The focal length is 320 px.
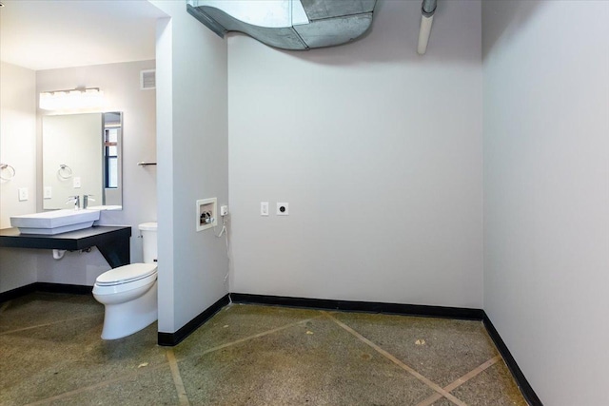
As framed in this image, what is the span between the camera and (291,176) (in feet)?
9.84

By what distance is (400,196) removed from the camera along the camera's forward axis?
9.21 ft

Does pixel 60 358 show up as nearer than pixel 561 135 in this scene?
No

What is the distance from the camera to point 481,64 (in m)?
2.64

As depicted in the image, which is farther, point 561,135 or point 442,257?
point 442,257

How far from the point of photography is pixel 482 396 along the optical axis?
1782 millimetres

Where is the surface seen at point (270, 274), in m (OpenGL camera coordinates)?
(-0.33, -0.69, -3.10)

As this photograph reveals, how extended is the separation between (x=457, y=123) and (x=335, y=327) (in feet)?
6.49

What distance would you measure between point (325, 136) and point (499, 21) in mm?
1490

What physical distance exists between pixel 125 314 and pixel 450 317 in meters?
2.68

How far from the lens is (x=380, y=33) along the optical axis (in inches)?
111

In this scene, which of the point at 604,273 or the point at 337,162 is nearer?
the point at 604,273

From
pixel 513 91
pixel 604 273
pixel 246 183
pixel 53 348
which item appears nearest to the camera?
pixel 604 273

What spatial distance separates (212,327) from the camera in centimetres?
265

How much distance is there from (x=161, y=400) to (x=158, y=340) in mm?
689

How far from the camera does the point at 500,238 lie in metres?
2.24

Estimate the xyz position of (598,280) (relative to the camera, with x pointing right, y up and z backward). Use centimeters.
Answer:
(105, -28, -115)

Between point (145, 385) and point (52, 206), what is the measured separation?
8.44ft

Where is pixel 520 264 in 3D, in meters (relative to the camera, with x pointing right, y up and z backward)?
(1.26, -0.36, -1.88)

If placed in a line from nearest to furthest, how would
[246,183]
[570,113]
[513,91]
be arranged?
[570,113] < [513,91] < [246,183]

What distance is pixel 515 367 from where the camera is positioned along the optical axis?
75.9 inches

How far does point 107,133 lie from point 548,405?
13.2 feet

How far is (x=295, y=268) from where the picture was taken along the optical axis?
305 centimetres
